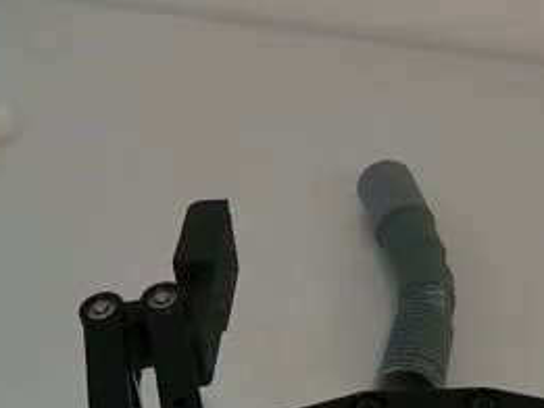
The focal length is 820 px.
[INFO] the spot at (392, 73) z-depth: 45.4 centimetres
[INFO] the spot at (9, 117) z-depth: 44.5 centimetres
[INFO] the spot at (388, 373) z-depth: 27.0 centimetres
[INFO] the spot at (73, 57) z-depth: 50.4 centimetres
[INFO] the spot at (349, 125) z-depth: 41.8 centimetres
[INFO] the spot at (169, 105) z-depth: 45.1 centimetres
